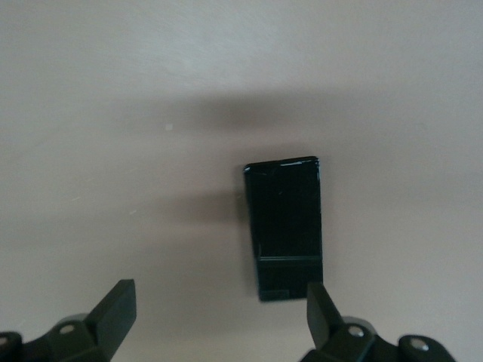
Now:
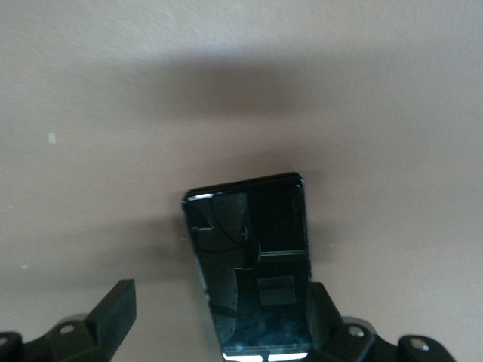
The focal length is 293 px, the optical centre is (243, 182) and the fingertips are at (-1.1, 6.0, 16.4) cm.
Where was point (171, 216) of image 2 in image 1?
[233, 181]
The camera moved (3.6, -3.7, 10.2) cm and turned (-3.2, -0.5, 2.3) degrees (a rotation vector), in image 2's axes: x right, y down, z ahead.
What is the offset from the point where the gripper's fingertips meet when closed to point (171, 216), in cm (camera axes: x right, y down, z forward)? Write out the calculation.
Match in image 1: (233, 181)
Lens distortion: small
Without the rotation = (233, 181) rotated by (3.2, 0.5, -2.3) degrees = (235, 165)
Disparity in x = 235 - 171 = 64 px
Pixels from centre = 235 - 243 = -8 px
Depth = (focal length * move right - pixels from centre * move ahead) / disparity = (293 * 3.6 - (-8) * 10.2) / 64 = (1054.8 - (-81.6)) / 64 = 1136.4 / 64 = 17.8 cm
Right of the camera = (x - centre x) * depth / focal length = (171 - 243) * 17.8 / 293 = -4.4 cm
Down from the camera = (y - centre y) * depth / focal length = (216 - 182) * 17.8 / 293 = 2.1 cm
Offset = (right, down, depth) - fingertips = (-4.4, 2.1, 17.8) - (-1.1, 6.0, 16.4) = (-3.3, -3.9, 1.4) cm
Between the fingers? no
